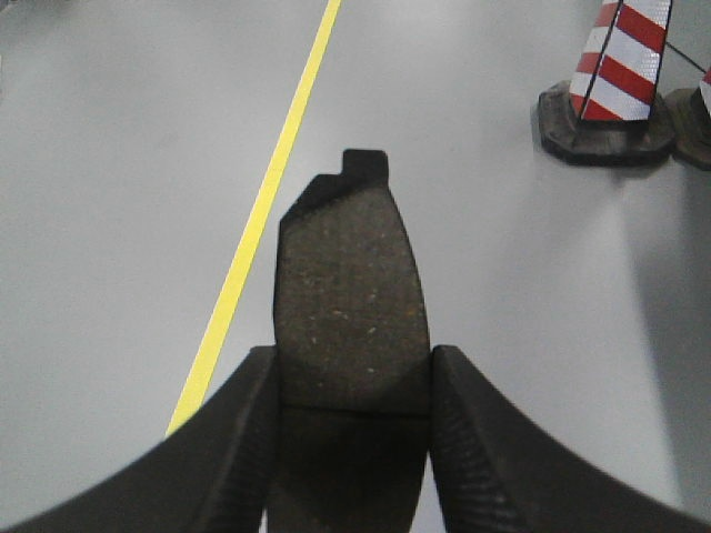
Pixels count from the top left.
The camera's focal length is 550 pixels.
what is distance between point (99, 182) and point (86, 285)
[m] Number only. 0.42
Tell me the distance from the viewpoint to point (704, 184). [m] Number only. 1.49
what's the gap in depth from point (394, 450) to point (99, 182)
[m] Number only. 1.60
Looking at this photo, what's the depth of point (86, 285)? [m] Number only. 1.45
